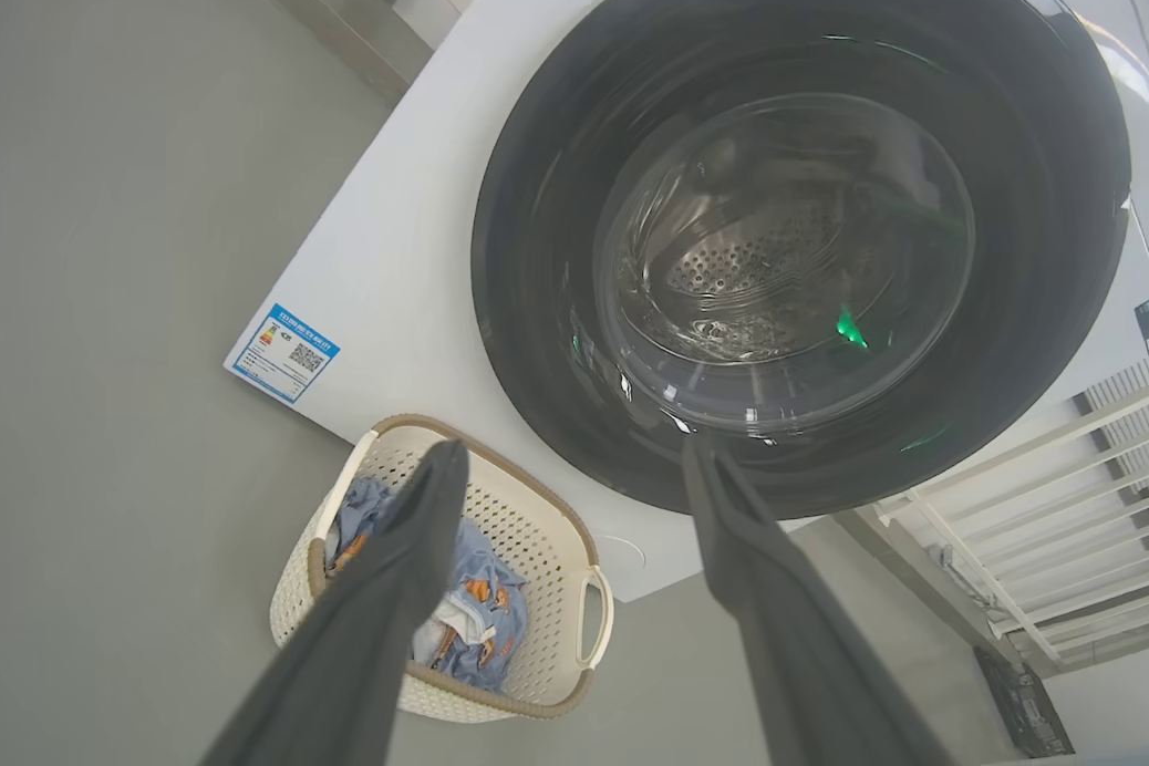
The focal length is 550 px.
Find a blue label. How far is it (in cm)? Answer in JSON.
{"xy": [282, 352], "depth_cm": 50.8}
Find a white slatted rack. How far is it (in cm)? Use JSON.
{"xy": [1101, 500], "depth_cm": 154.1}
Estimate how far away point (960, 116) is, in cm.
35.0
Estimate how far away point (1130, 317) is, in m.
0.451
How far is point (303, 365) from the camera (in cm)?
51.7
